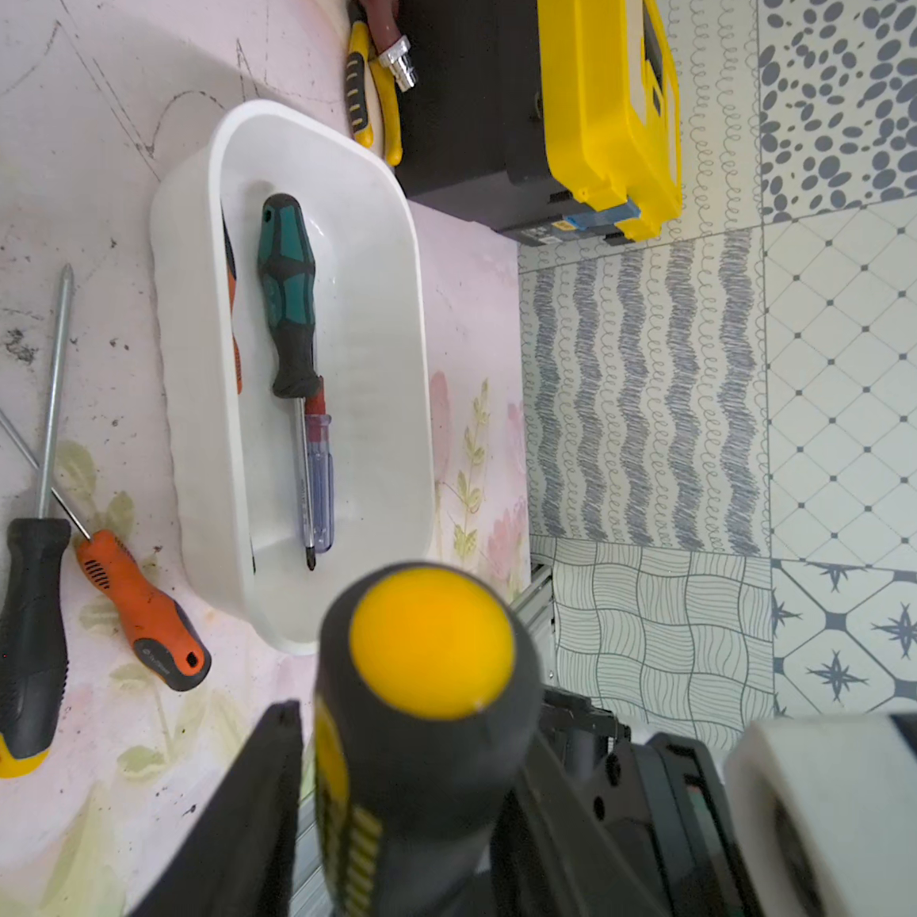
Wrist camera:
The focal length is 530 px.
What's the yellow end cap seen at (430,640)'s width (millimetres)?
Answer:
19 millimetres
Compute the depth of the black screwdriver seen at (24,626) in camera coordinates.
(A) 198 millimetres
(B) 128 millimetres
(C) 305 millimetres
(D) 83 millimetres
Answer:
(A) 198 millimetres
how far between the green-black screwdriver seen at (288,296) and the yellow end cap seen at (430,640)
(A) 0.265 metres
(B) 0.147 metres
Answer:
(A) 0.265 metres
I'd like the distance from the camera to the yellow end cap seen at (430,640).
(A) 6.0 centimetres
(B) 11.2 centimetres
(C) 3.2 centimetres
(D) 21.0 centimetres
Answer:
(A) 6.0 centimetres
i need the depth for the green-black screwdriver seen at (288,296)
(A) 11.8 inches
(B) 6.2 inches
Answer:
(A) 11.8 inches
